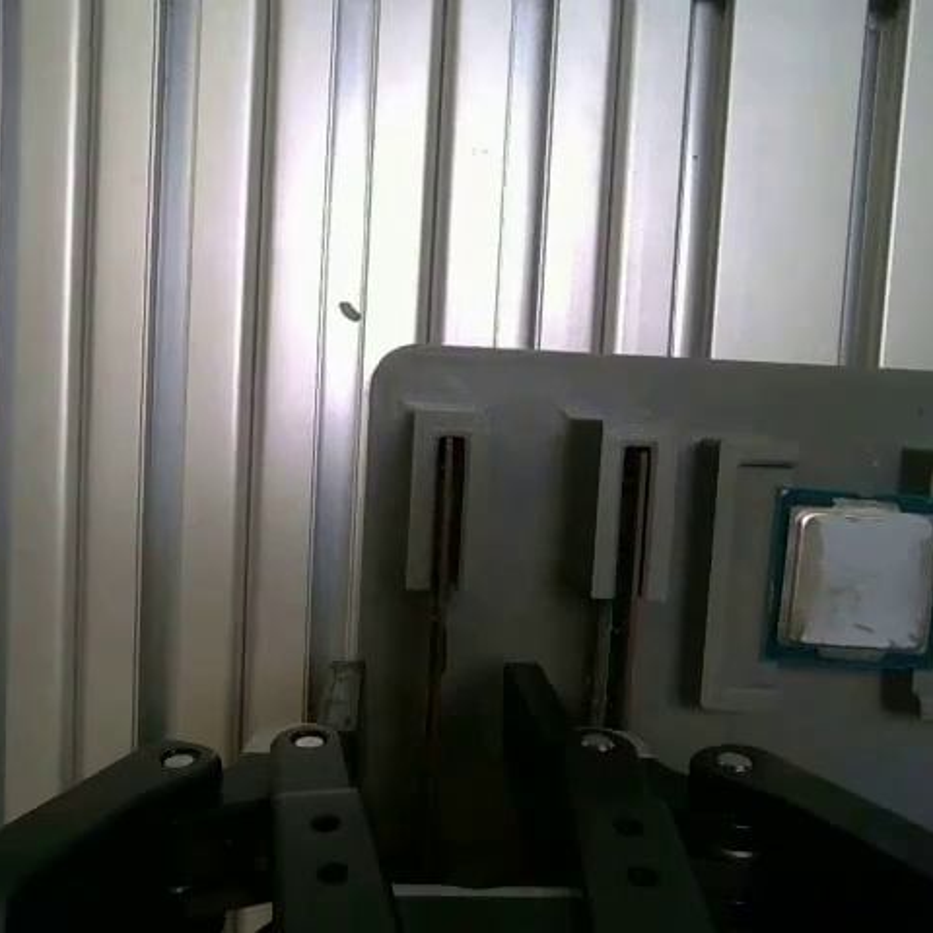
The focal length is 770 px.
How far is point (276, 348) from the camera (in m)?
0.176
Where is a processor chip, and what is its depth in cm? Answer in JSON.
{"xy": [856, 558], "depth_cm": 15.9}
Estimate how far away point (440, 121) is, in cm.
17.3
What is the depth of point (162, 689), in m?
0.180
